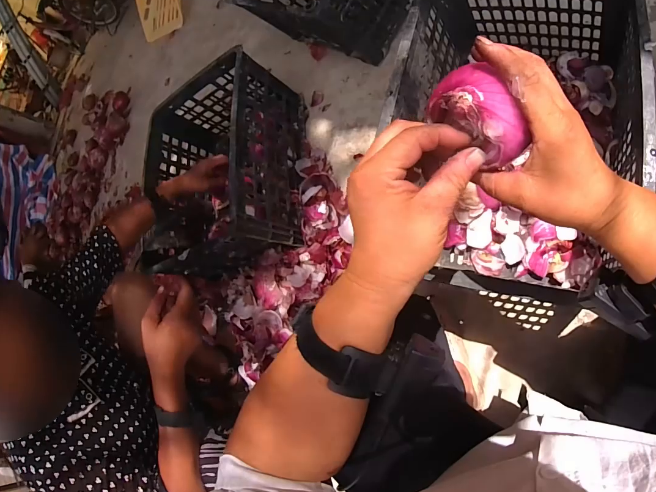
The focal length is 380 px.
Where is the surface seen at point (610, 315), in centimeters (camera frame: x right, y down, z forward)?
(20.8, 5.7, 21.9)

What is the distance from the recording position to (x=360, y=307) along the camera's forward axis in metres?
0.235

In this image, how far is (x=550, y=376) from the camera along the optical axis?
0.556 m

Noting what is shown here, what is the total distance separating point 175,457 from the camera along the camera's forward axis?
0.405m

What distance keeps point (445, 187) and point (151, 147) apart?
0.906 meters

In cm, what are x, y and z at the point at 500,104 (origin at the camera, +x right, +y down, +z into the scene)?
(9.9, -8.5, 19.4)

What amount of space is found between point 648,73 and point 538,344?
0.488 m

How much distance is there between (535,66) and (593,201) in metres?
0.096

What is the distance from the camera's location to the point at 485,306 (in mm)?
633

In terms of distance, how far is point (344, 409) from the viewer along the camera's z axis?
25.0cm

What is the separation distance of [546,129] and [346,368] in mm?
198

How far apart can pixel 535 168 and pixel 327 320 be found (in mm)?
165

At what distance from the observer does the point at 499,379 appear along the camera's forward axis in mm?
608

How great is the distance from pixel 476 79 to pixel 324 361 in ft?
0.680

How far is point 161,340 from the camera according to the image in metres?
0.433

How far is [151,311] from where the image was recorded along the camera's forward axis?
44.5cm

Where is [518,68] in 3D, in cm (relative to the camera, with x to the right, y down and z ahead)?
(10.6, -10.6, 18.0)

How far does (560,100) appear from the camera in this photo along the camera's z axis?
18.8 cm
